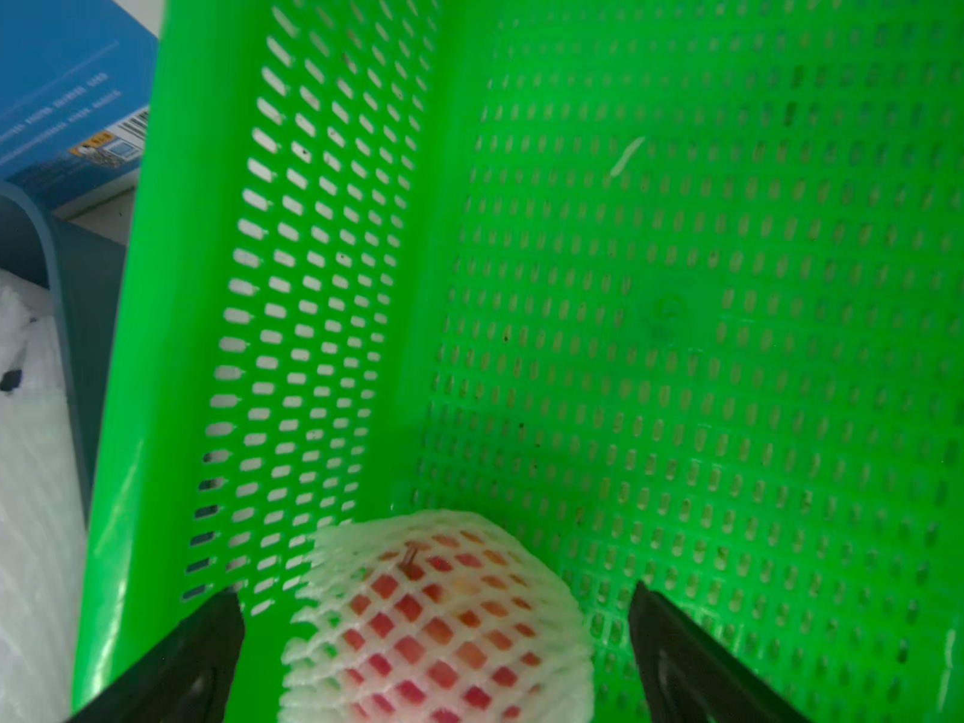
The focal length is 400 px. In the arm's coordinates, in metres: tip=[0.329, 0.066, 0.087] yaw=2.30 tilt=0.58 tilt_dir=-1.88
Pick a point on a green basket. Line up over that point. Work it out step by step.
Green basket: pixel (678, 347)
Where the gripper would land: (475, 551)
Offset right in the image ≈ 0.066 m
Offset up in the image ≈ 0.063 m
Image right, in the arm's axes = (cos(yaw), sin(yaw)) = (cos(2.30), sin(2.30)) = (-0.666, 0.746)
Image up, in the arm's axes = (-sin(yaw), cos(yaw)) = (-0.746, -0.666)
Move = offset right × image right + offset up × image up = 0.066 × (-0.666, 0.746) + 0.063 × (-0.746, -0.666) = (-0.091, 0.007) m
New position = tip + move = (0.329, 0.066) + (-0.091, 0.007) = (0.238, 0.073) m
Length of the move = √((-0.091)² + 0.007²) = 0.091 m
Already lined up (within 0.02 m)? 0.091 ≥ 0.02, so no
